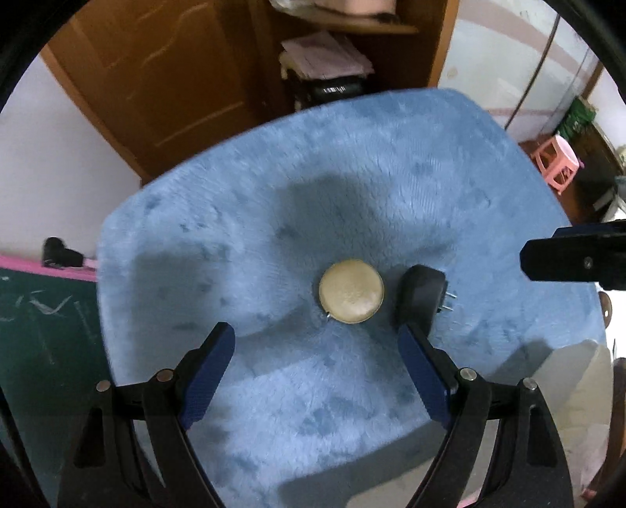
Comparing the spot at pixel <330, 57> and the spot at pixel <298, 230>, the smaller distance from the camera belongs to the spot at pixel <298, 230>.
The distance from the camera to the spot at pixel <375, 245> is 21 centimetres.
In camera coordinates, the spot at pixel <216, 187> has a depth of 25 centimetres.
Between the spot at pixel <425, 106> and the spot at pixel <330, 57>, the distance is 63 centimetres.
